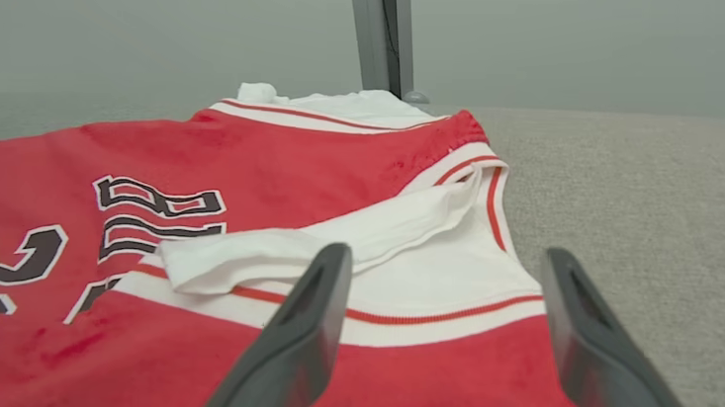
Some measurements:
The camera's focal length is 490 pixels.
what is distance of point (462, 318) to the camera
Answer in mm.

Roughly 160 mm

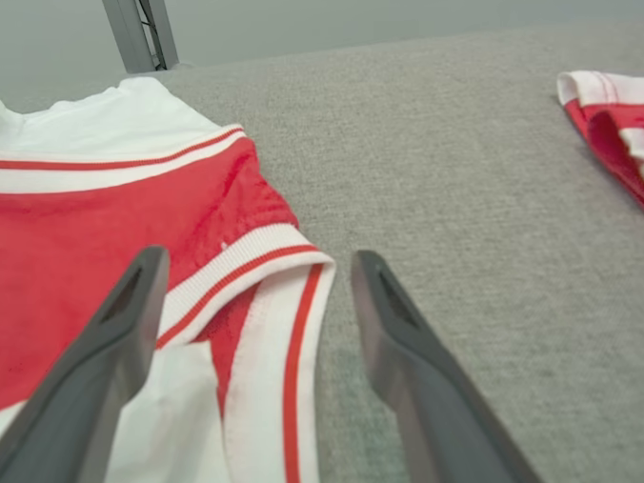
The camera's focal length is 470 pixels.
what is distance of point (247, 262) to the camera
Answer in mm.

Roughly 136 mm

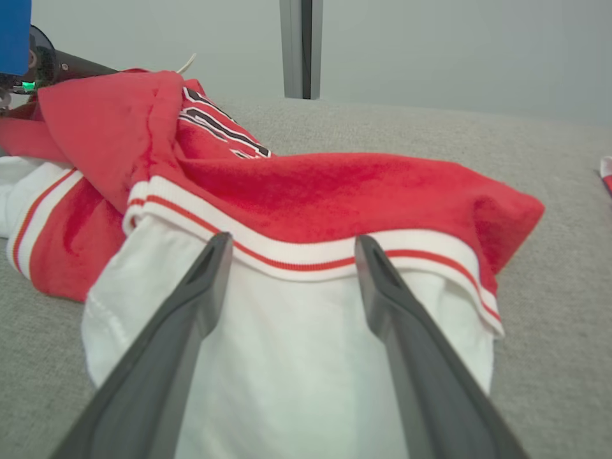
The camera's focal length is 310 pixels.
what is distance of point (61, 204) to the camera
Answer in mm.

Roughly 144 mm

